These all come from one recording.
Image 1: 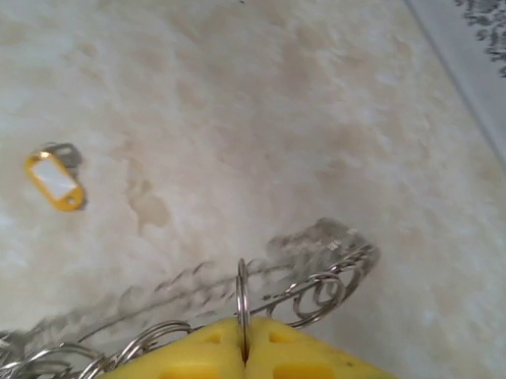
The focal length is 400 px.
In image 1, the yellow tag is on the left.
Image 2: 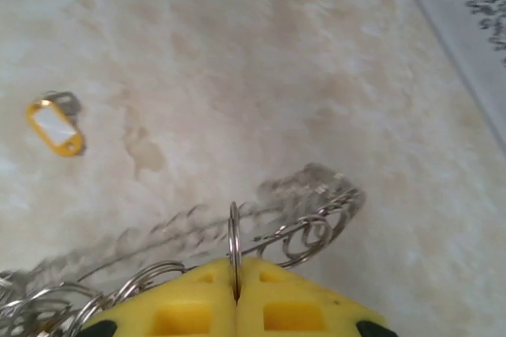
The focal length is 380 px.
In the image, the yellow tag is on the left.
